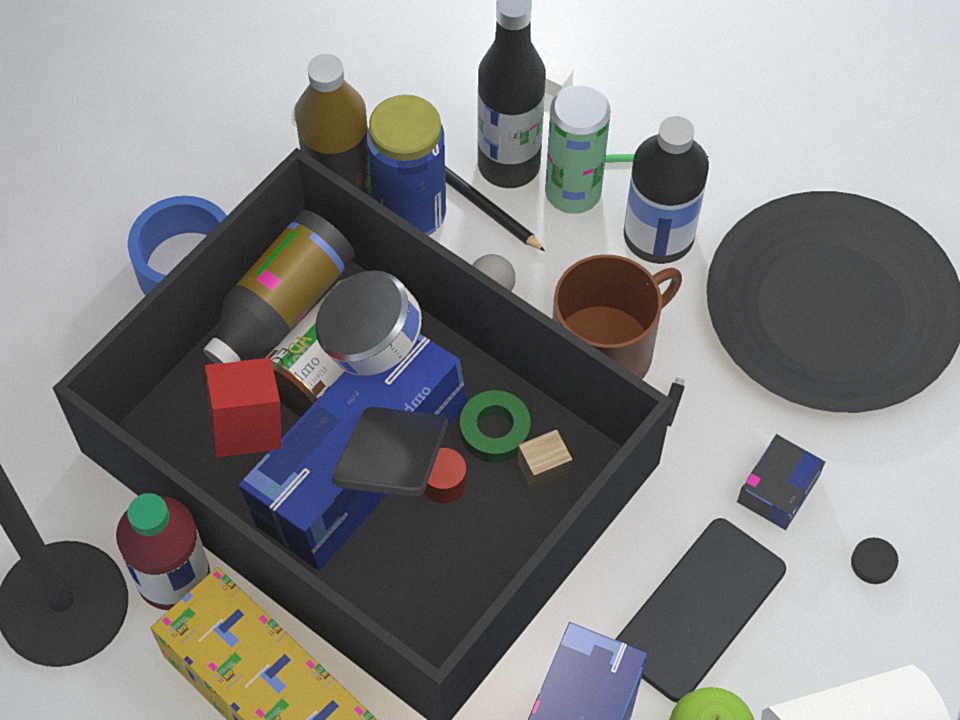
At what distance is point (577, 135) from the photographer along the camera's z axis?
1535 mm

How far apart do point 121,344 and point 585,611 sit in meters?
0.442

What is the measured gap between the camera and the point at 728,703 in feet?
4.475

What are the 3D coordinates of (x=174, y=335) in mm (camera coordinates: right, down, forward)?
(-264, -21, 1532)

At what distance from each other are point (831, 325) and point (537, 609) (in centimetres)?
38.3

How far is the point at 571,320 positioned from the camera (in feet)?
5.217

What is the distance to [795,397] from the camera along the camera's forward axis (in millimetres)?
1537

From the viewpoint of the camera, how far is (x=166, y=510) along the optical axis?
1.359 metres

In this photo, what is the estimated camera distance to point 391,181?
1547 millimetres

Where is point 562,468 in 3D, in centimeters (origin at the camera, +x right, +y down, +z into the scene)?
(7.0, 9.2, 149.4)

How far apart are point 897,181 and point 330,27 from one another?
57.1 cm

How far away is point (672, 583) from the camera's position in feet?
4.810

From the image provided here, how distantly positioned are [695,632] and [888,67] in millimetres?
625

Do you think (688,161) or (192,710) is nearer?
(192,710)

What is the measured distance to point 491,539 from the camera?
149.0 cm

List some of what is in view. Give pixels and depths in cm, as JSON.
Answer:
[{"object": "cube", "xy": [558, 77], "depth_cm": 169.6}, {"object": "plug", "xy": [677, 396], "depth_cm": 155.1}]

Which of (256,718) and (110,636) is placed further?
(110,636)
